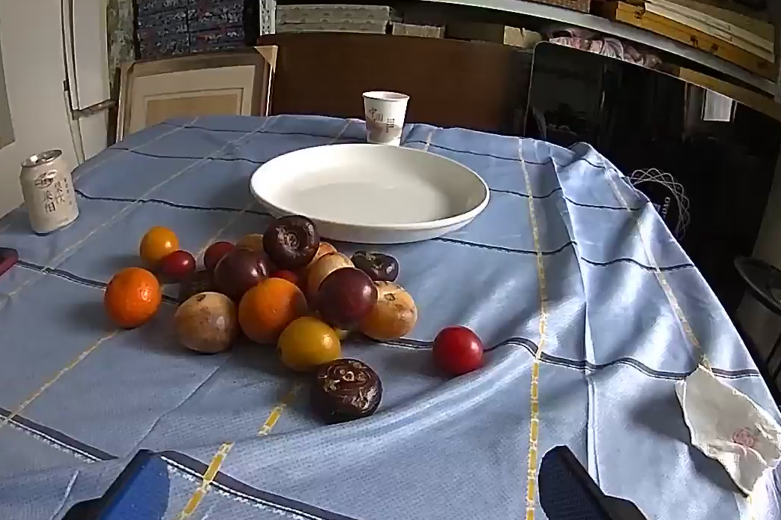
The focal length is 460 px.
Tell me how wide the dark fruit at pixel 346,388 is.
4.0 centimeters
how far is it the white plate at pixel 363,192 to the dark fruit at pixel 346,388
33.3 centimeters
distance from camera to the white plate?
52.7 centimeters
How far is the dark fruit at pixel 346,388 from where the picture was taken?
25.5 centimeters
